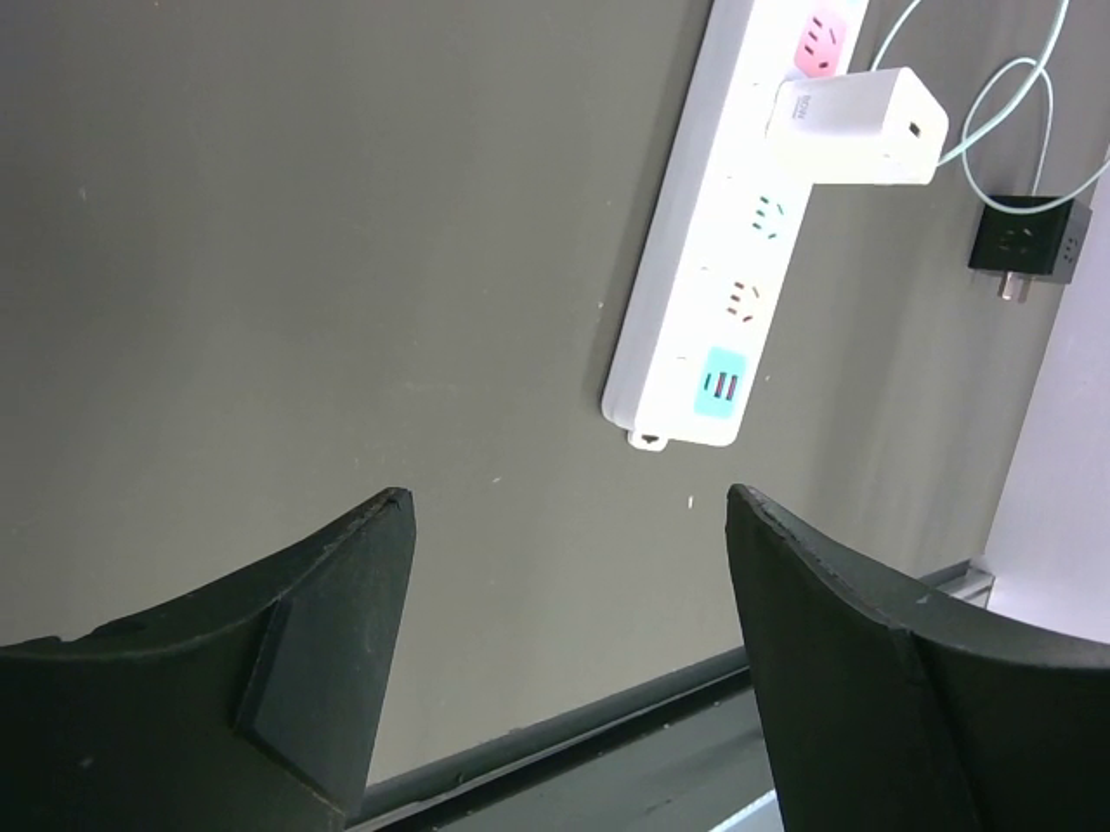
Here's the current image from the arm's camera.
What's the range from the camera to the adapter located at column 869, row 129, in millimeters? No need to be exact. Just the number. 272
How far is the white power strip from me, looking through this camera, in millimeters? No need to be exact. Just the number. 308
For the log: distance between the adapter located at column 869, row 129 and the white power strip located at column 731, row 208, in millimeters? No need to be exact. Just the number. 64
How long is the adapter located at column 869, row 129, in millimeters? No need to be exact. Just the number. 77
